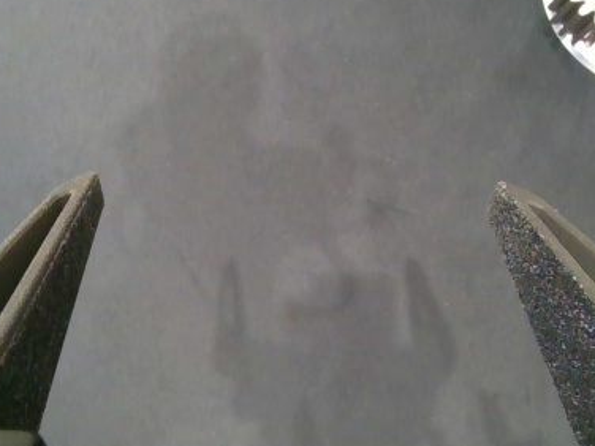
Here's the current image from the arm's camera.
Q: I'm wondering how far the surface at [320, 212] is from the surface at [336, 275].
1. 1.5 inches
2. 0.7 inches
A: 1
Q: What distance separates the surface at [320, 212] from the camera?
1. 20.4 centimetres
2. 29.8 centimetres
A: 2
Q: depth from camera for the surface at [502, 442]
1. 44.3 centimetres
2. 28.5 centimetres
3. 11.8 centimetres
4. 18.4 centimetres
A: 2
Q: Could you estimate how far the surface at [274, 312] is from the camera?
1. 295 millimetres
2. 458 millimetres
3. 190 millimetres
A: 1
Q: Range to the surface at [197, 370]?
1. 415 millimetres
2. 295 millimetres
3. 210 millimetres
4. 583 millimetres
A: 2
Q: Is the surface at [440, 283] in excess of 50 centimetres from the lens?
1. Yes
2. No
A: 2
